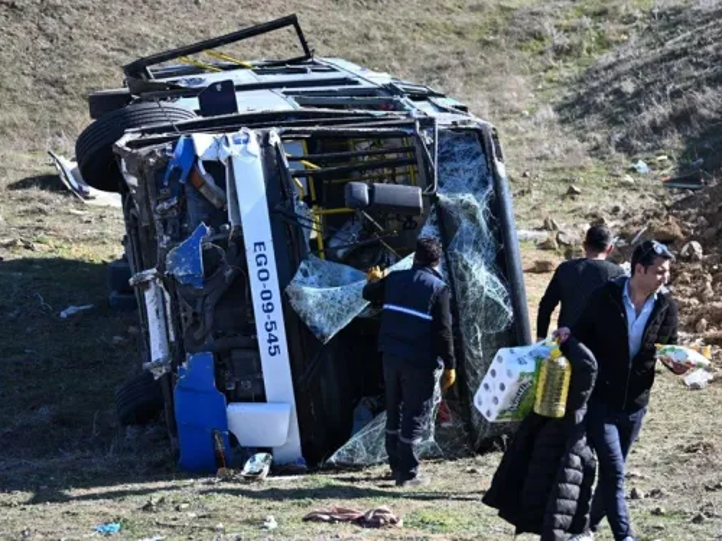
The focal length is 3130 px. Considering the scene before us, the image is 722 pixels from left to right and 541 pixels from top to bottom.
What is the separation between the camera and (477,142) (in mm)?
19994

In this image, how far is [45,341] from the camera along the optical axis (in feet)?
90.6

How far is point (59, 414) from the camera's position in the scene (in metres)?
22.9

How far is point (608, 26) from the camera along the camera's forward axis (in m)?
53.4

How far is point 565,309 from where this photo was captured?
17.5 meters

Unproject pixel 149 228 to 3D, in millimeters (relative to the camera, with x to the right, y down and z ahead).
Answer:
(-1378, -273, 20420)

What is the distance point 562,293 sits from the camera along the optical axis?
1758cm

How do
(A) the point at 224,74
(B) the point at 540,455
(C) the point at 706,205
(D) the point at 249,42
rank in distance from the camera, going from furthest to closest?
(D) the point at 249,42 → (C) the point at 706,205 → (A) the point at 224,74 → (B) the point at 540,455

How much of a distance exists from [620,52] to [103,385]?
26.4 metres

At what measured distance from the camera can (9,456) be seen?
2110 cm

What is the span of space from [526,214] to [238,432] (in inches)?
719

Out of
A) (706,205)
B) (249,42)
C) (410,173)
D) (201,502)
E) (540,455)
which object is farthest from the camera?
(249,42)

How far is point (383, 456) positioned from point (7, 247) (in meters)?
14.8

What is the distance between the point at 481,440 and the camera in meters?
19.6

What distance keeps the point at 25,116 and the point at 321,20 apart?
10354mm

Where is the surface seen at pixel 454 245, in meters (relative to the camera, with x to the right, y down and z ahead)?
(0.57, -0.15, 19.29)

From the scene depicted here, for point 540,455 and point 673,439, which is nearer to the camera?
point 540,455

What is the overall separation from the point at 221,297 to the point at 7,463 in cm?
211

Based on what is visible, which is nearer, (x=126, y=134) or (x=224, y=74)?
(x=126, y=134)

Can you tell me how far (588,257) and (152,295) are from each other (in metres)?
3.65

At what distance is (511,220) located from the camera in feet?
64.6

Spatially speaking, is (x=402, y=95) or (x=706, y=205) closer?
(x=402, y=95)

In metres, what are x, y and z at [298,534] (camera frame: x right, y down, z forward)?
(-0.31, 1.32, 15.61)
